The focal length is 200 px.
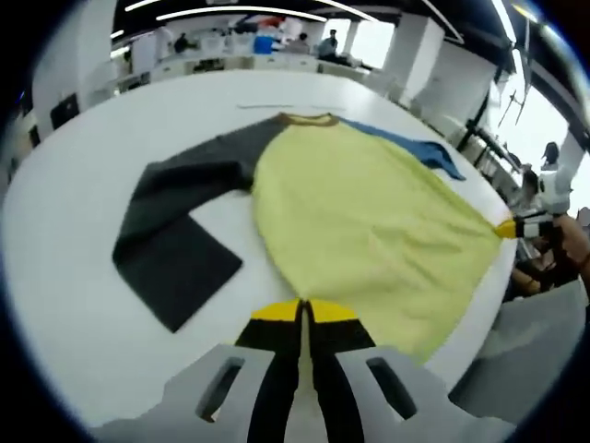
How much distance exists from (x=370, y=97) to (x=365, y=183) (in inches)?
26.55

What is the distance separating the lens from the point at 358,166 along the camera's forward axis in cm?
27.1

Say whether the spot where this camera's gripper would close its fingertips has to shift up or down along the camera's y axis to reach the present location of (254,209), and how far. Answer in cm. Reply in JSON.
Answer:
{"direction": "up", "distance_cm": 5.7}

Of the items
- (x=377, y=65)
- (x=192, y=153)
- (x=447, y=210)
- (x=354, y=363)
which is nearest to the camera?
(x=354, y=363)

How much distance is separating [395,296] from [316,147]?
231 mm

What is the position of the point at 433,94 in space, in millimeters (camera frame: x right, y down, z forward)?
(3044, -2810, 3097)

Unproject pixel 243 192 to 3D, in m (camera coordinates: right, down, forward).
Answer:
(-0.062, -0.026, 0.202)

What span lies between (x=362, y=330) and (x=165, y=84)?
945 millimetres

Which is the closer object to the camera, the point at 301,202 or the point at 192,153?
the point at 301,202

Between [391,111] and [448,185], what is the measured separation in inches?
17.60

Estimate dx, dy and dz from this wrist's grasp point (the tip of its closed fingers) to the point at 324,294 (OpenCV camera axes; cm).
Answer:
(2.0, 0.8, 1.3)

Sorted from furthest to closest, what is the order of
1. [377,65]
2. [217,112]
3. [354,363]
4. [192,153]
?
[377,65] → [217,112] → [192,153] → [354,363]

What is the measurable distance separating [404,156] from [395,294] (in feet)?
0.90

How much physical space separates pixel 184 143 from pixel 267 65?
7.029ft

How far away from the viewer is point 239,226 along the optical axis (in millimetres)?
174

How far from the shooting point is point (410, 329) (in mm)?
127

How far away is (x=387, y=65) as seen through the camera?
3.27 m

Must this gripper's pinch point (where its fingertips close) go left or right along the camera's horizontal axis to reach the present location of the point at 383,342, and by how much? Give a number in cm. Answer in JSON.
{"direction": "right", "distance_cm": 6.4}

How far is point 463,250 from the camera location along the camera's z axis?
20.3 centimetres

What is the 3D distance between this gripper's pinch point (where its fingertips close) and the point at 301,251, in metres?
0.04

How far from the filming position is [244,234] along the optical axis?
6.68 inches

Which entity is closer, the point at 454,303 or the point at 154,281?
the point at 154,281

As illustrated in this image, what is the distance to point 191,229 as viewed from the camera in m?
0.16

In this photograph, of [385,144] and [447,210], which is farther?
[385,144]

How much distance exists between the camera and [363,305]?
5.42 inches

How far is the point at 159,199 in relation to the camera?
166 millimetres

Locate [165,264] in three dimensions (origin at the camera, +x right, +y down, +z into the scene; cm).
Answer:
(-11.4, 4.0, 13.2)
